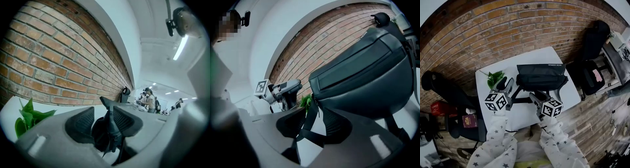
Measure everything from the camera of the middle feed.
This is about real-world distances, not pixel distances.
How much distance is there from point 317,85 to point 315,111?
0.333 feet

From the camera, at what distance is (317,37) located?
0.370 m

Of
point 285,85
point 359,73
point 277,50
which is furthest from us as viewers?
point 277,50

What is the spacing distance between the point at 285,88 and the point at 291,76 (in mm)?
468

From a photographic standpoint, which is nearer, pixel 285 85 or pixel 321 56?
pixel 285 85

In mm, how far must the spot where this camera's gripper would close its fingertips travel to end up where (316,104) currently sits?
69

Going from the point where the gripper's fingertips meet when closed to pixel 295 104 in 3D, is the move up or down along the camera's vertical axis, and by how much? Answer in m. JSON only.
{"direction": "down", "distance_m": 0.042}

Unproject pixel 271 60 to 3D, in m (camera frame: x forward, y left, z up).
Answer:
(0.469, 0.533, 0.277)

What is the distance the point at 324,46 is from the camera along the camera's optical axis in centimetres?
38.1

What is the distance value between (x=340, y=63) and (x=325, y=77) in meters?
0.056

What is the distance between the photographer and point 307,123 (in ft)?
0.523

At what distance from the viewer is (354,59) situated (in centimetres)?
8.3

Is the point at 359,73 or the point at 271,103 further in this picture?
the point at 271,103

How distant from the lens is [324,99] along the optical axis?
0.143 meters

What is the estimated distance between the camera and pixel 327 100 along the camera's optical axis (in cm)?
13.4

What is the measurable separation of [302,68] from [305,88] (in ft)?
0.740

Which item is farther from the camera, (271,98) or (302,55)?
(302,55)

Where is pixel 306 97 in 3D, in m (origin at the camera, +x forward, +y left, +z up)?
(0.346, 0.057, -0.101)

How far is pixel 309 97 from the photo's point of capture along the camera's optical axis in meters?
0.348

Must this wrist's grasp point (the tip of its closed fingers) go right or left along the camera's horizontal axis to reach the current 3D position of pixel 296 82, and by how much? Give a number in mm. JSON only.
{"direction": "left", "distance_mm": 62}

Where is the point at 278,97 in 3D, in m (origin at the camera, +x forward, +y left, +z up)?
(0.159, 0.138, -0.053)

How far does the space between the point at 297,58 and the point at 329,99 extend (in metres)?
0.525

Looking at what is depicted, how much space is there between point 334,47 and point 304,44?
29.8 cm

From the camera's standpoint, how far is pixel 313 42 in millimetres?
395

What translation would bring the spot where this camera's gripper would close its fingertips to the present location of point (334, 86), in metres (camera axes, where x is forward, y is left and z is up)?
(0.009, -0.056, 0.046)

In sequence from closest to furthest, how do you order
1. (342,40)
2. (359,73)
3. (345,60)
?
(359,73) < (345,60) < (342,40)

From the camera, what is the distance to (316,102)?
0.540ft
